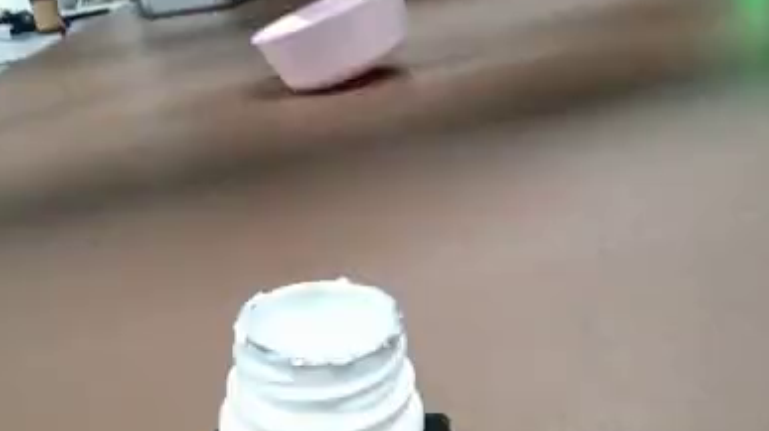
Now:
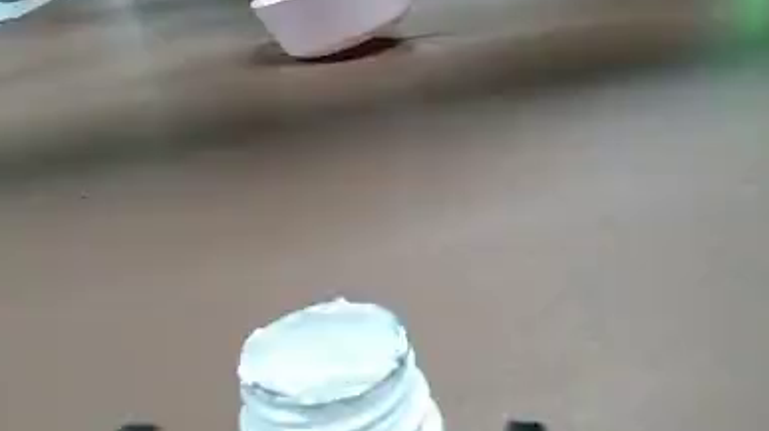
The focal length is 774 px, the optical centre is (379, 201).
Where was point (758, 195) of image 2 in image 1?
[755, 220]
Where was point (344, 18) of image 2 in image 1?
[346, 51]
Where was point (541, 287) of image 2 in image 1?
[543, 319]
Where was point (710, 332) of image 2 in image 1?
[708, 362]
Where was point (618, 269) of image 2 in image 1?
[618, 299]
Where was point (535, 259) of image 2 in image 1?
[537, 291]
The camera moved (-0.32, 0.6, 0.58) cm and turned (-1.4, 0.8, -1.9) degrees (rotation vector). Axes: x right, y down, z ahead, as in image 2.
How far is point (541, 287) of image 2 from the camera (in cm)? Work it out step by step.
Same point in image 1: (543, 319)
Lens distortion: small
Corrected for the turn = (543, 319) rotated by (1.4, -0.8, 1.9) degrees = (528, 305)
Disparity in y = 305 - 287 = 18 px
Pixels from centre = 305 - 201 = 104 px
Depth = (focal length × move down - pixels from centre × move ahead) / disparity = (774 × 0.6 - 104 × 0.58) / 18 = (464.4 - 60.32) / 18 = 404.08 / 18 = 22.4 cm
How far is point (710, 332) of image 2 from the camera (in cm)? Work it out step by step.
Same point in image 1: (708, 362)
Lens distortion: small
Corrected for the turn = (708, 362) rotated by (1.4, -0.8, 1.9) degrees = (689, 352)
Disparity in x = 689 - 710 = -21 px
Pixels from centre = 689 - 379 = 310 px
Depth = (focal length × move right - pixels from centre × move ahead) / disparity = (774 × (-0.32) - 310 × 0.58) / (-21) = (-247.68 - 179.8) / (-21) = -427.48 / (-21) = 20.4 cm
